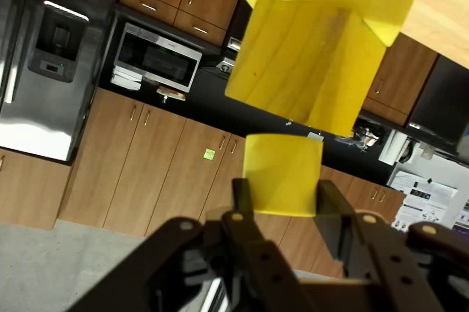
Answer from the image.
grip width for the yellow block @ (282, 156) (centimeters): 3.6
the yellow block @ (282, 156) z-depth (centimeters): 15.5
